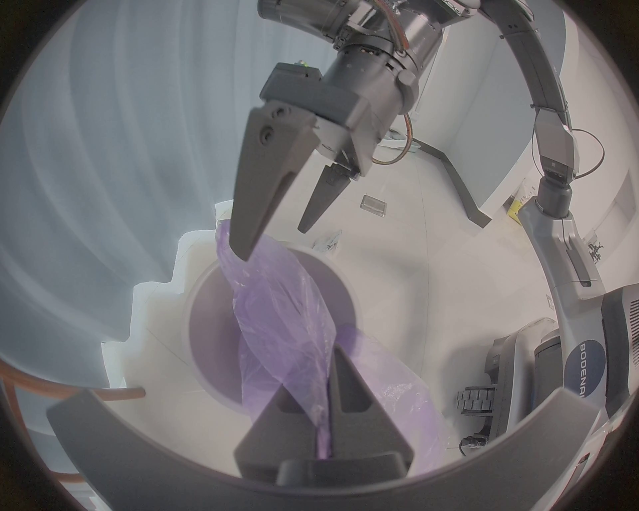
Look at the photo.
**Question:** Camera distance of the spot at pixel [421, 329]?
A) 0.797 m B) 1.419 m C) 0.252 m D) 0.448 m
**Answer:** D)

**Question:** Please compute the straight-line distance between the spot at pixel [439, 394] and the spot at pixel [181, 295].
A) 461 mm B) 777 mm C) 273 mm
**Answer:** B)

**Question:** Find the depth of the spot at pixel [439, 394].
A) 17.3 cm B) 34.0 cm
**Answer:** B)

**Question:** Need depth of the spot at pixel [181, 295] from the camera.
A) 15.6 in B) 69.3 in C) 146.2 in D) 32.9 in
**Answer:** A)

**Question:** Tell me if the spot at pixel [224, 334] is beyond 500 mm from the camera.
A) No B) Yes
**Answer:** A)

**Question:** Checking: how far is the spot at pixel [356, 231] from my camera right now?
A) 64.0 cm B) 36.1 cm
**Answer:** A)

